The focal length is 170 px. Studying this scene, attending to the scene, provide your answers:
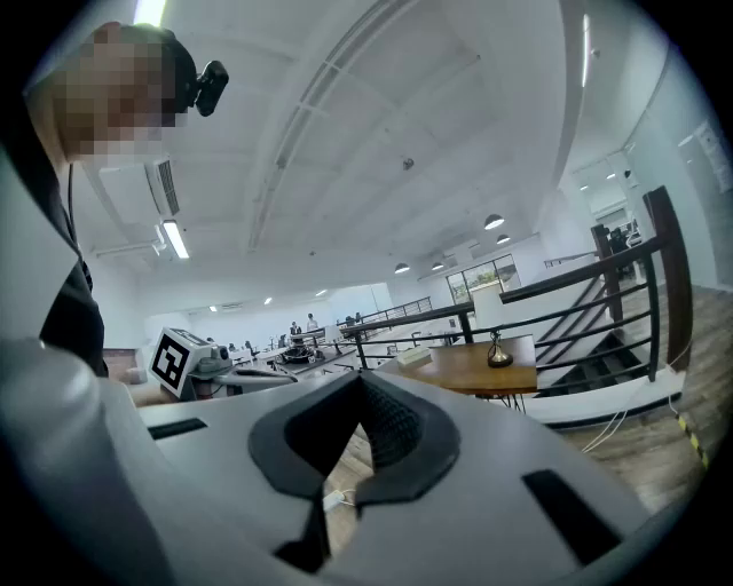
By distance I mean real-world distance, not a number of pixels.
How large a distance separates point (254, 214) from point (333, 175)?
1.690m

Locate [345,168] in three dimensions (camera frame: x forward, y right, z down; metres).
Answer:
(2.812, -0.376, -2.255)

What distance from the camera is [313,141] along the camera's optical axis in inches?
81.81

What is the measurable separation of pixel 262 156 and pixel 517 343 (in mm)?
3249

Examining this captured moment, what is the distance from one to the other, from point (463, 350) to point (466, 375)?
37.6cm

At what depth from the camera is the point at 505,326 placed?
3.397 feet

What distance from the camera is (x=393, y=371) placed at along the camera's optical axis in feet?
3.784

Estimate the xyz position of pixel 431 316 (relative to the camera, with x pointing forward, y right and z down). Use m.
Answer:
(1.452, 0.575, 0.231)

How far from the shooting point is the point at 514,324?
39.03 inches

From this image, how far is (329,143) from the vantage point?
2.211 meters

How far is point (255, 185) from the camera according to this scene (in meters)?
2.241

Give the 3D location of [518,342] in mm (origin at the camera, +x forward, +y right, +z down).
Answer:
(827, 929, 321)

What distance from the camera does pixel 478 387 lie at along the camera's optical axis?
0.614m

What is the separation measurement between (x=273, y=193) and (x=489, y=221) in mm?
4670

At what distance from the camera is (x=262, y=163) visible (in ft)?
6.111

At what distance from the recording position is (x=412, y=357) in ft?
3.968
